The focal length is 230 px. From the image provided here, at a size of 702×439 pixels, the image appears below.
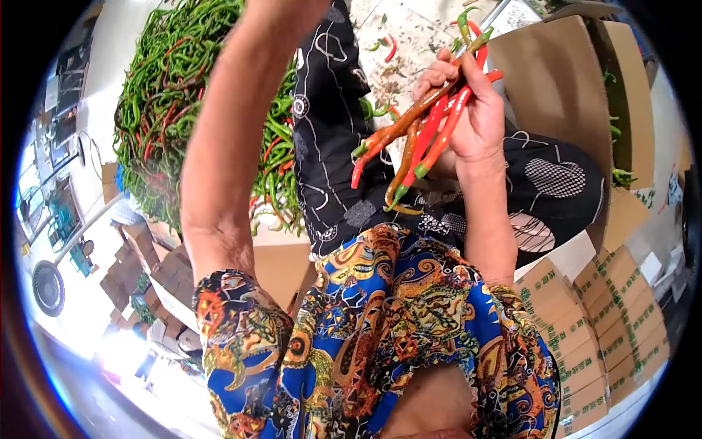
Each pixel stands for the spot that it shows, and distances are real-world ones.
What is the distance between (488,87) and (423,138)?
0.304ft

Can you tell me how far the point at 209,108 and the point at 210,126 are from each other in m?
0.016

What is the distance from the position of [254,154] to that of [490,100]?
0.241 m

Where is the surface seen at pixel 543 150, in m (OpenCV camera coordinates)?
(0.243, -0.094, 0.207)

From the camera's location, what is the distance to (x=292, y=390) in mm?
138

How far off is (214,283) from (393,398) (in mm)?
183

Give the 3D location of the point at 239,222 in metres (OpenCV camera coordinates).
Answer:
(-0.127, 0.001, 0.218)

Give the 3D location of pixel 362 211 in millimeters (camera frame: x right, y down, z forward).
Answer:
(8, -18, 379)

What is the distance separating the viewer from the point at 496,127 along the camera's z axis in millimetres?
187

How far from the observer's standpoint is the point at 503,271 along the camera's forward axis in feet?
0.897

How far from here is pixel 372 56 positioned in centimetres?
44.9

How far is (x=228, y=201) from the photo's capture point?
0.187 metres

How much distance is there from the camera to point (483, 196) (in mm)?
240

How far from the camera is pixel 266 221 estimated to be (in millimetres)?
810

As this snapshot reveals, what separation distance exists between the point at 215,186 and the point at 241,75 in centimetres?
10.0

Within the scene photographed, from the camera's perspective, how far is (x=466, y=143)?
0.704 ft

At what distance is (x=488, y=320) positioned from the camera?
0.188 m
